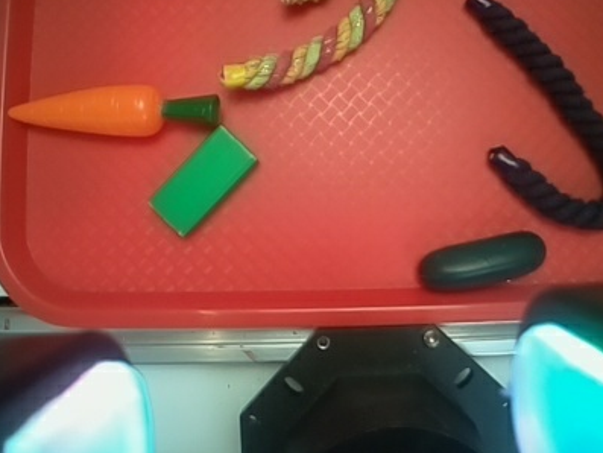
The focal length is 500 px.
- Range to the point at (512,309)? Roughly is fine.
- About 11 in.
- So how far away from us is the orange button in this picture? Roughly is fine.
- There isn't an orange button in this view.
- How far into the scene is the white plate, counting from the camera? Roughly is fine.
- I don't see any white plate in this image.
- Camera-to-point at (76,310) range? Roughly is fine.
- About 11 in.
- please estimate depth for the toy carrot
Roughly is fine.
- About 11 in.
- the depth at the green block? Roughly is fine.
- About 11 in.
